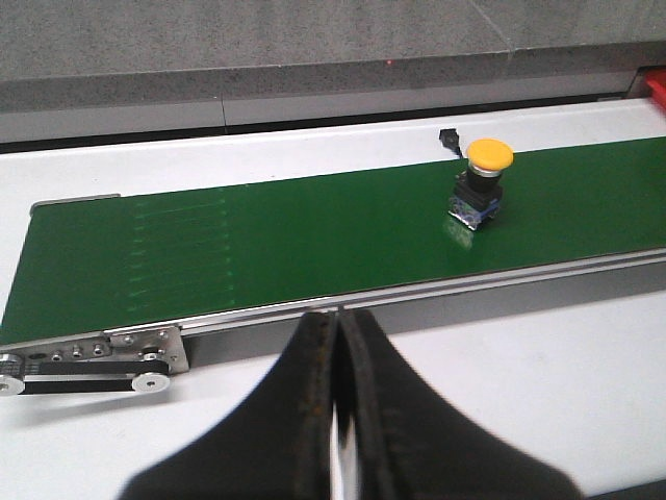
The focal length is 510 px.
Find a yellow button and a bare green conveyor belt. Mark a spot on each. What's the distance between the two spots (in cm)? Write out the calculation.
Yellow button: at (489, 153), depth ≈ 41.6 cm
Bare green conveyor belt: at (128, 260), depth ≈ 42.3 cm
Gap across the image ≈ 30.9 cm
Depth gap = 42.3 − 41.6 = 0.7 cm
Distance = √(gap across the image² + depth gap²) = √(30.9² + 0.7²) = 30.9 cm
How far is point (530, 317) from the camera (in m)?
0.478
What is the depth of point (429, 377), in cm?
43.3
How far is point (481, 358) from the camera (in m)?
0.446
